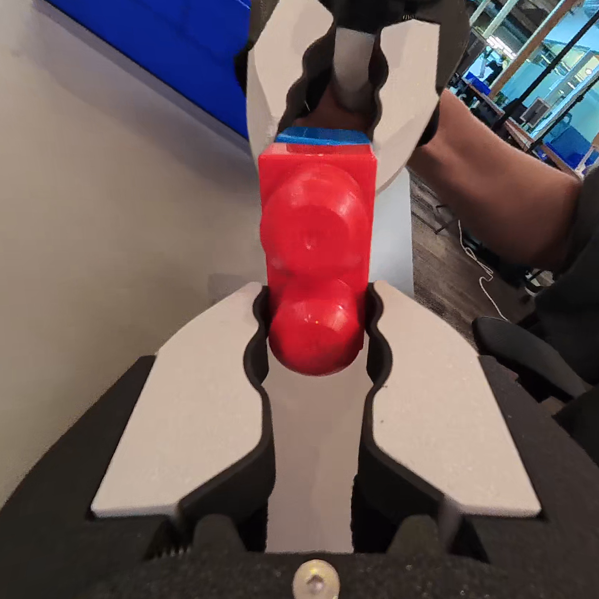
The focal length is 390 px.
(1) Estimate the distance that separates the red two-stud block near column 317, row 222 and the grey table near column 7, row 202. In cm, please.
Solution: 20.1 cm
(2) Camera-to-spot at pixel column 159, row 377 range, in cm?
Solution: 8.8 cm
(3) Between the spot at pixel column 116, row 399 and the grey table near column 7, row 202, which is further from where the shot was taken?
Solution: the grey table near column 7, row 202
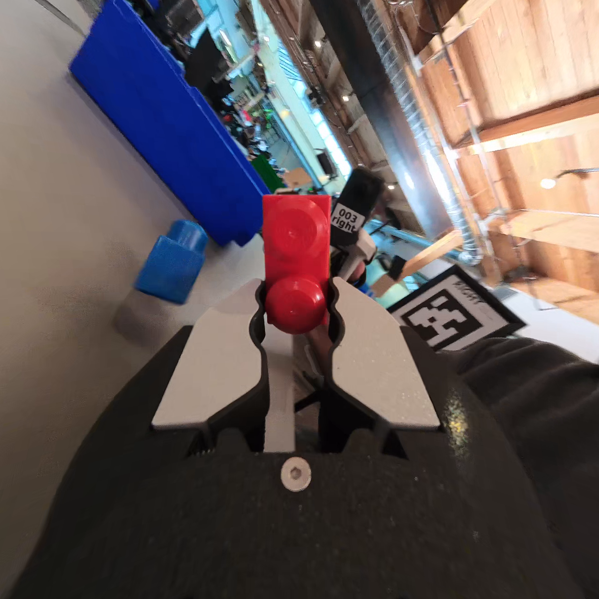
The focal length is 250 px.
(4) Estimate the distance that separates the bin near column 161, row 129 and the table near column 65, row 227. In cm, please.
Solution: 23.5 cm
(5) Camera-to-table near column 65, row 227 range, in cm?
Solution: 16.7 cm
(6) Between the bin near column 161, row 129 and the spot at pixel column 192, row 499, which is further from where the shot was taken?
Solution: the bin near column 161, row 129
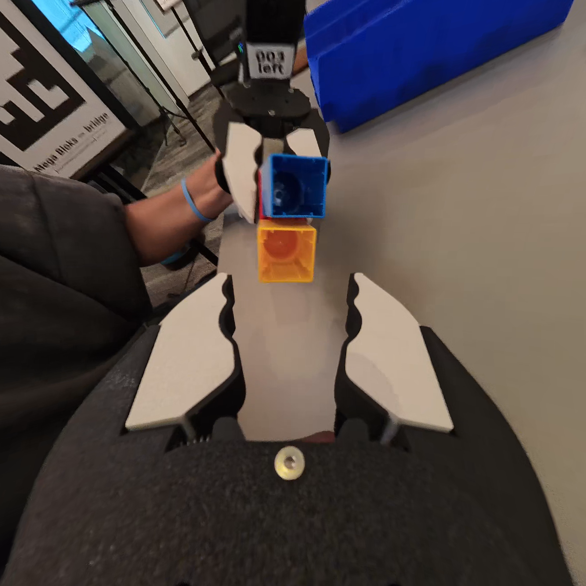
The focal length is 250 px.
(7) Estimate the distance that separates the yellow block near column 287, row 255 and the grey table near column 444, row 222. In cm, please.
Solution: 16.4 cm
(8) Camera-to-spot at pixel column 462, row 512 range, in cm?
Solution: 4.3 cm
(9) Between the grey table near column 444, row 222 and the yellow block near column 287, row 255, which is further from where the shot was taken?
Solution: the grey table
